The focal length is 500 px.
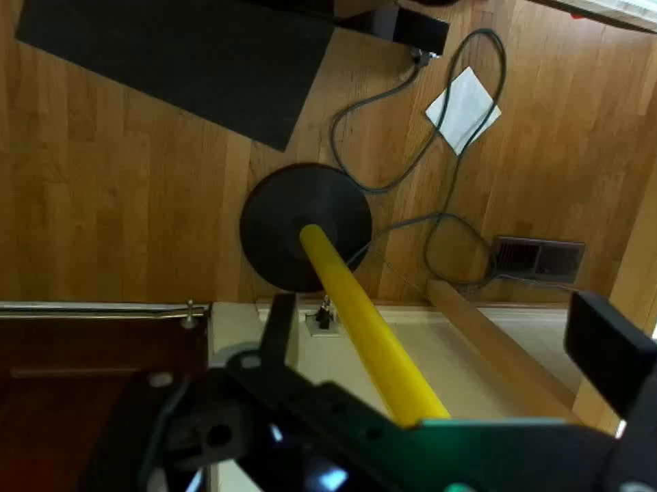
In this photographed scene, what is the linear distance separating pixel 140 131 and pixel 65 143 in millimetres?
167

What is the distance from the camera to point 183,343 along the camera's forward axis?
1.24 m

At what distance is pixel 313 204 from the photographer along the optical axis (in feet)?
4.37

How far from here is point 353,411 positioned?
0.09 m

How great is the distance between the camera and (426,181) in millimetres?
1384

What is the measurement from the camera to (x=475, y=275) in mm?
1517

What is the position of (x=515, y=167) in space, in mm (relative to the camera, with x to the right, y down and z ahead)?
(535, -224, 1422)

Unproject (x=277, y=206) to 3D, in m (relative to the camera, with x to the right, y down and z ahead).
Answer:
(-0.132, -0.103, 1.315)

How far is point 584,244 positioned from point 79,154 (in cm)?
144.1

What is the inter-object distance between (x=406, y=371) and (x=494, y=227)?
79.3 centimetres

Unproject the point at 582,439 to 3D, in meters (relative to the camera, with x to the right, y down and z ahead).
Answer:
(0.047, 0.036, 0.091)

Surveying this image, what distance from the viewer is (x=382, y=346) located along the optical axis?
2.880 feet

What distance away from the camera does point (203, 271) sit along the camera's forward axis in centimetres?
134.0

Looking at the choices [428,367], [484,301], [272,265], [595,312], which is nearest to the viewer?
[595,312]

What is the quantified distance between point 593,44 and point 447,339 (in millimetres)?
891

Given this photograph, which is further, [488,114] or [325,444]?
[488,114]

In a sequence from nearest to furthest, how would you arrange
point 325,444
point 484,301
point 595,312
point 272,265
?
1. point 325,444
2. point 595,312
3. point 272,265
4. point 484,301

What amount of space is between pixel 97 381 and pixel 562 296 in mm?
1362

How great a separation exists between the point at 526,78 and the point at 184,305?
1.10m

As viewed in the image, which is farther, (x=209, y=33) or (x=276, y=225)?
(x=276, y=225)

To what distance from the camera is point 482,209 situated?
1451 millimetres

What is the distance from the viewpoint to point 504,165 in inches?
55.67

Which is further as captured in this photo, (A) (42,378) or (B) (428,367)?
(B) (428,367)
